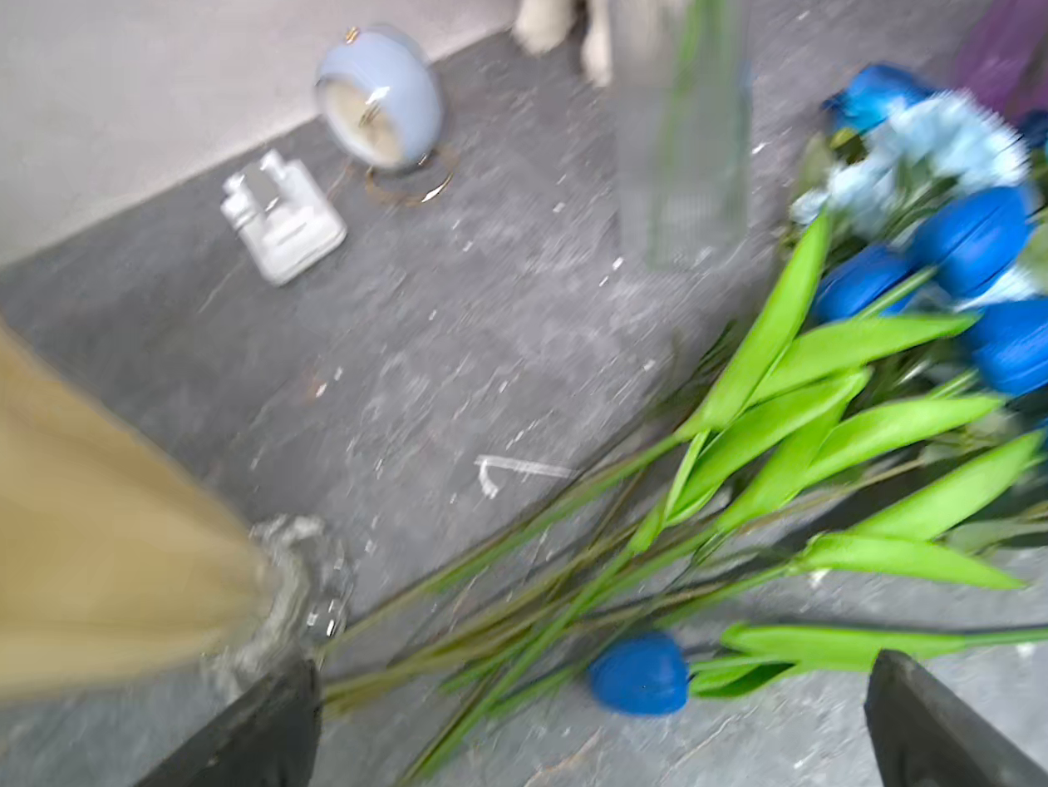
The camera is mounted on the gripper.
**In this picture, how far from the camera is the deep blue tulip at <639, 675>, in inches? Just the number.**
9.7

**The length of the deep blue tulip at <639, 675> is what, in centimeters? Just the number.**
4.4

